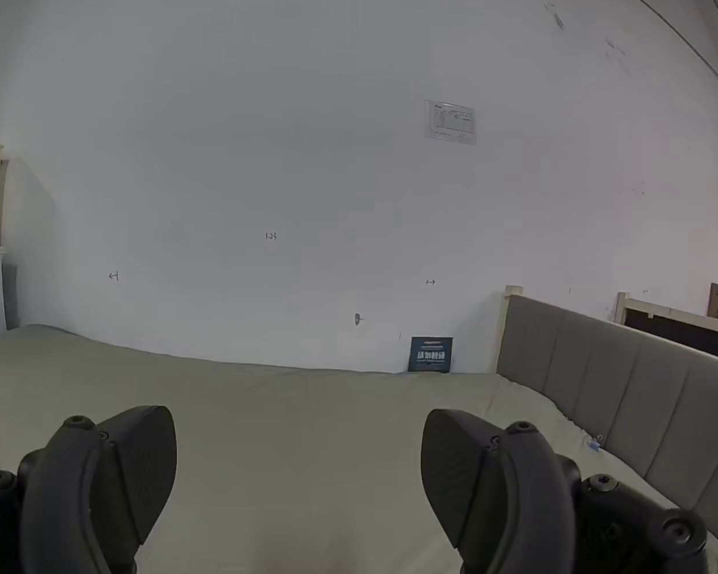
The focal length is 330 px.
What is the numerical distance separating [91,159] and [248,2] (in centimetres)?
95.1

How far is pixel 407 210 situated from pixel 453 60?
0.692m

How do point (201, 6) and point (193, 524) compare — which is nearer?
point (193, 524)

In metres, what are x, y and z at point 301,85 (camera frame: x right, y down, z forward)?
(-0.191, -0.755, 1.060)

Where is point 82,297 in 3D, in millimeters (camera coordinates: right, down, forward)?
(-1124, 65, 1013)

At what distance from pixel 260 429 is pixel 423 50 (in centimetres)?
144.5

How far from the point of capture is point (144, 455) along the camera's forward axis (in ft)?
0.242

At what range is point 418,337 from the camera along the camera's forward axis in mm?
1246

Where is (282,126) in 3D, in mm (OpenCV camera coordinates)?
(-265, -583, 1071)

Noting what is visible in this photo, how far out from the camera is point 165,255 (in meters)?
1.057

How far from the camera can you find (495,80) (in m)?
1.159

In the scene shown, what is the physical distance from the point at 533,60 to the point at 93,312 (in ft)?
7.414

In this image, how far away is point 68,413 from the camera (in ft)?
1.701

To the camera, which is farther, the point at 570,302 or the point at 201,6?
the point at 570,302

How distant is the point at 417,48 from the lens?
1.098 metres

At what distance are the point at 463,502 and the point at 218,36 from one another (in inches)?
59.41

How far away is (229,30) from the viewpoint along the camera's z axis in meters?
0.977

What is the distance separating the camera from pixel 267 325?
1148mm

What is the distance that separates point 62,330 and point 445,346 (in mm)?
1599

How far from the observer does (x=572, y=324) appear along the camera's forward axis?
840 mm

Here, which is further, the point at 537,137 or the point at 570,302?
the point at 570,302
